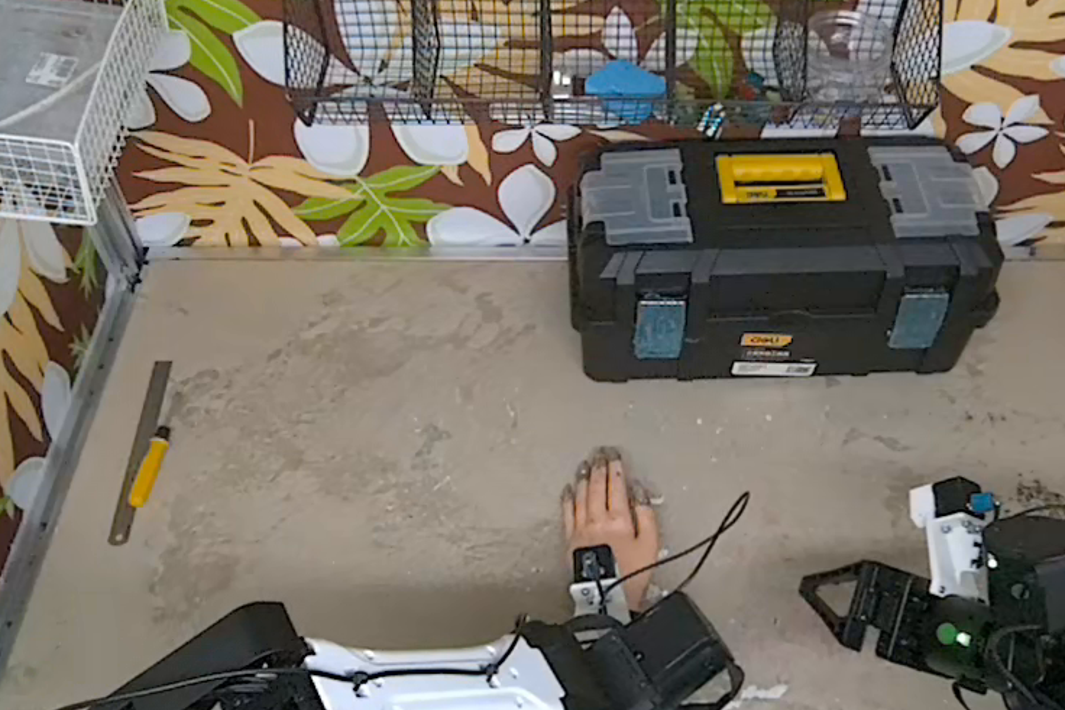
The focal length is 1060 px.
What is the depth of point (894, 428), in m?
1.08
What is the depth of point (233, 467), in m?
1.05
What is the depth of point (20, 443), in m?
1.04
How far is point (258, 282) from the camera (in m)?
1.24
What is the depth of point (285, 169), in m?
1.19
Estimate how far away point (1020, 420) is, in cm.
108.9
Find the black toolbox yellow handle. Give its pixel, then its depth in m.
(798, 255), 0.990 m
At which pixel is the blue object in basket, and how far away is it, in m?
(620, 84), 0.962 m
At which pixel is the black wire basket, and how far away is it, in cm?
(709, 9), 99.5 cm
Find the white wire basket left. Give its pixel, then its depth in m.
(2, 75), 0.868 m
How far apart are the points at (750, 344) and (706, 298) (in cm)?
10.1
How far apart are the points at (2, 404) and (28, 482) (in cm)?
10.2
